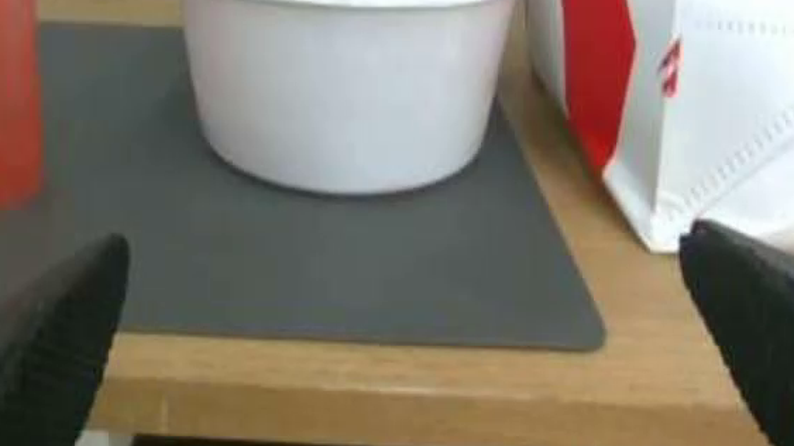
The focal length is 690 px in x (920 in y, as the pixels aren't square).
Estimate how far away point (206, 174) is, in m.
0.407
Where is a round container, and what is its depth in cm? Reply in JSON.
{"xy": [343, 37], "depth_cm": 34.6}
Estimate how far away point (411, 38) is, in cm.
35.2
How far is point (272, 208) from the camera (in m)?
0.378
